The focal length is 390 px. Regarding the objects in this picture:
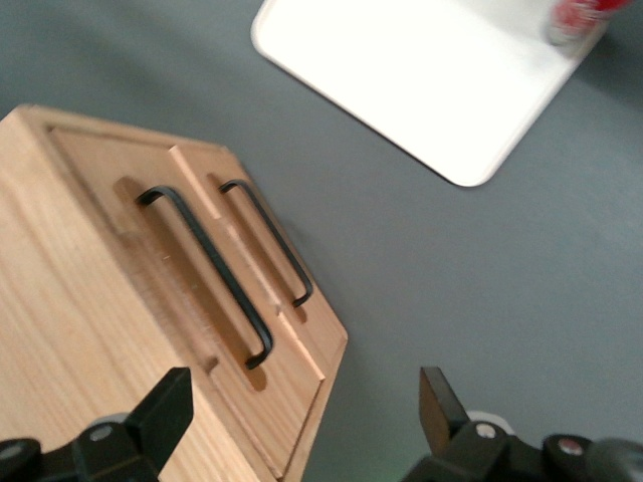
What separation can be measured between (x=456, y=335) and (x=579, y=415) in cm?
20.6

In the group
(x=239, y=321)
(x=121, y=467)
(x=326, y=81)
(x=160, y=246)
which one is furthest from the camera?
(x=326, y=81)

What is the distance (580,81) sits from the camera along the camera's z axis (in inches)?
18.92

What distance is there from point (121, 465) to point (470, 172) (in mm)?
523

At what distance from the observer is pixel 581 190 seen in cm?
50.1

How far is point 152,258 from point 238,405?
0.420 ft

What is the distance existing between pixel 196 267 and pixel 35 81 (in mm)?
534

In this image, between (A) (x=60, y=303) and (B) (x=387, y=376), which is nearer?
(A) (x=60, y=303)

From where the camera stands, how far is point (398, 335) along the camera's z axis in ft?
1.913

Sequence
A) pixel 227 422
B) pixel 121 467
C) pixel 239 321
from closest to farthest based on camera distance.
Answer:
pixel 121 467, pixel 227 422, pixel 239 321

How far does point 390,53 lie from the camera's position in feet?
1.692

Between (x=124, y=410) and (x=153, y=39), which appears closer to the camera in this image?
(x=124, y=410)

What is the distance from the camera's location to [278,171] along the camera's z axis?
1.881 ft

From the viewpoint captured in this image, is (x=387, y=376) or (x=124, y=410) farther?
(x=387, y=376)

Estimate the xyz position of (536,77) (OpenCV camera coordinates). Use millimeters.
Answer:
(268, -209, 489)

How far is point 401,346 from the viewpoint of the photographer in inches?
23.04

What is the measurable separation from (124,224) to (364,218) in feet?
1.132

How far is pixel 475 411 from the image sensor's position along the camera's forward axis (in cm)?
57.9

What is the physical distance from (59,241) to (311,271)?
1.215 feet

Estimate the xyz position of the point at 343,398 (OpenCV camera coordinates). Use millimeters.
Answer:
(27, 251, 619)

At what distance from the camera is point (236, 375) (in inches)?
11.88

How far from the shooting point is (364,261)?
0.574 meters

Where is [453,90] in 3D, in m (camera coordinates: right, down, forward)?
(0.169, -0.200, 0.510)
